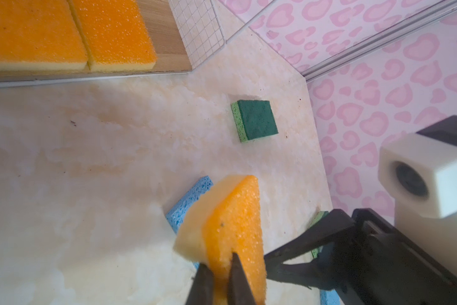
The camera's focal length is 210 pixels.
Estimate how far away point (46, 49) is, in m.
0.167
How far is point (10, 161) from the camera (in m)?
0.161
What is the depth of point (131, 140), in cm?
23.4
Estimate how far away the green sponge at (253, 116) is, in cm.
37.6
